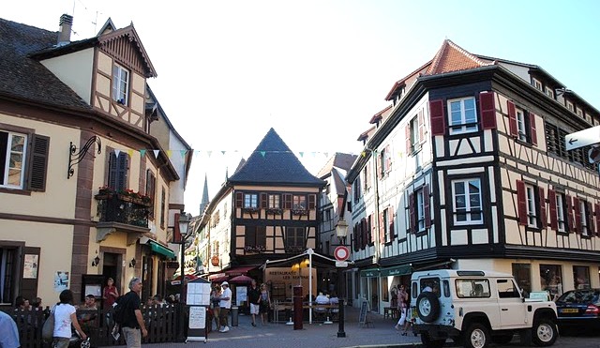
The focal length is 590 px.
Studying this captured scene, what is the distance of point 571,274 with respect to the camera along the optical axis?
76.7 feet

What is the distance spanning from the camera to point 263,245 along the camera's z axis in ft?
138

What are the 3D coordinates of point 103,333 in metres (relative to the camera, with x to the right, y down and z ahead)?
(-4.83, 3.92, 14.45)

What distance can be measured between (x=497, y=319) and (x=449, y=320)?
1.38 meters

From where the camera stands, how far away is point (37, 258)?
15.7m

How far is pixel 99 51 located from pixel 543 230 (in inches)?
661

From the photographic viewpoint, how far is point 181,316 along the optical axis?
51.8 ft

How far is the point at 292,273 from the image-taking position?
30516mm

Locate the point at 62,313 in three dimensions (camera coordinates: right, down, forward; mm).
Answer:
(-3935, 2313, 9727)

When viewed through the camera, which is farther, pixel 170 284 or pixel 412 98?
pixel 170 284

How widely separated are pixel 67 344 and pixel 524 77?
19999 mm

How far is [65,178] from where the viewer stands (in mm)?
16547

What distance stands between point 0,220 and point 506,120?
1672cm

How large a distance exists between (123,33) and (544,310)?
14.9 meters

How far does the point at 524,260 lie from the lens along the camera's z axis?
21.0 meters

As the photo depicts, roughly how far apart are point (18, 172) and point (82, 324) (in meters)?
5.52

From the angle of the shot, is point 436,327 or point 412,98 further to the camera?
point 412,98

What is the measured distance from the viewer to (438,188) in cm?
2072

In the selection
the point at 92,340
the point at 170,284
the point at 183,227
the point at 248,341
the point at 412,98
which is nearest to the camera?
the point at 92,340

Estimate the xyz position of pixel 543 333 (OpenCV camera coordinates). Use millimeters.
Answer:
(6037, 3955, 14578)

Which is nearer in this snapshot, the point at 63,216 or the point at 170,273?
the point at 63,216

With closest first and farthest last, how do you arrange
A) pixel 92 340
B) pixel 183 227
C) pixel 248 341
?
pixel 92 340, pixel 248 341, pixel 183 227

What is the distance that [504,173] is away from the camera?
20.5 m
